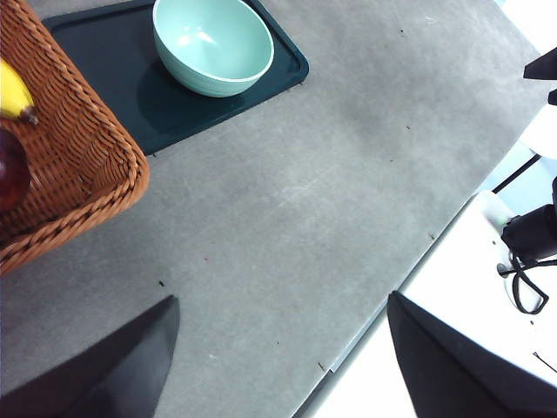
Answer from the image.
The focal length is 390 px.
One statement says the wicker basket at (90, 169) is right of the image centre; another says it is left. Which should be accepted, the first or the second?
=> the second
When the gripper slides sideways to push the banana at (16, 100), which side of the gripper leads, right or left, from the camera's view?
=> left
